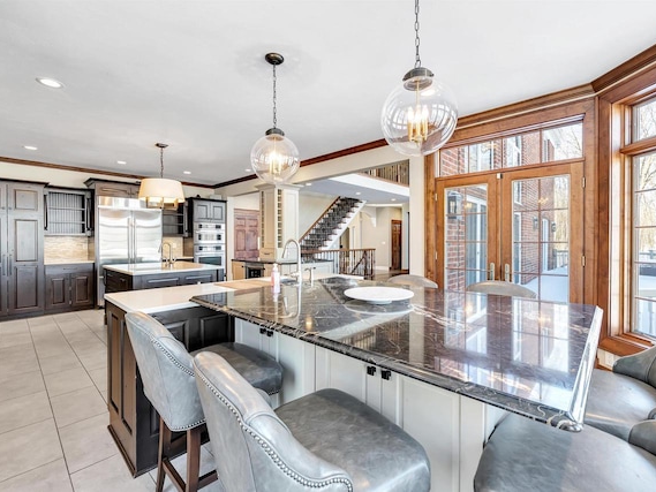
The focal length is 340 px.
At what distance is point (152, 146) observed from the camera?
5072 millimetres

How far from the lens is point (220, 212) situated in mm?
7958

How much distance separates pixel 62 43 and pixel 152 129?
1.87 m

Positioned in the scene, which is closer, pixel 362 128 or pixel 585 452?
pixel 585 452

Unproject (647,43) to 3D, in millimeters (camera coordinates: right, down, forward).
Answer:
(2301, -1460, 2337)

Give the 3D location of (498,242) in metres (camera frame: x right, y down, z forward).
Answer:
(1.90, -0.04, 3.66)

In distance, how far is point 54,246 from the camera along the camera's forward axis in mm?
6468

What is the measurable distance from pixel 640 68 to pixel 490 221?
5.69 feet

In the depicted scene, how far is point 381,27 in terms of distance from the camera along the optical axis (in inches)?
86.3

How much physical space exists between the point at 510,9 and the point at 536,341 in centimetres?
202

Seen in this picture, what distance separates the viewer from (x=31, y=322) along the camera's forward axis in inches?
213

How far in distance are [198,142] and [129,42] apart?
97.0 inches

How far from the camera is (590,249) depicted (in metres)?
3.04

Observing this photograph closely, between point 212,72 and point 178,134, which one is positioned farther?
point 178,134

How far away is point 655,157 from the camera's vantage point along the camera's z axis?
2654 millimetres

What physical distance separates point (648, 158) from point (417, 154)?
227 cm

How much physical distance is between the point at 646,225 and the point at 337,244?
919 cm

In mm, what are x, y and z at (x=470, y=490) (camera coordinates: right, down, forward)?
(506, 863, 1167)

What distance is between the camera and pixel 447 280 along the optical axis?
4.09 metres

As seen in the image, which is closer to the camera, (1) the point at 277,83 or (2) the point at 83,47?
(2) the point at 83,47

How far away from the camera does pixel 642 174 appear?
9.11ft

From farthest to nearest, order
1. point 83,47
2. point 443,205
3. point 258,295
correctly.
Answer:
point 443,205 → point 83,47 → point 258,295

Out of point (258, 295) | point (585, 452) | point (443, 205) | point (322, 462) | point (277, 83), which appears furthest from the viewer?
point (443, 205)
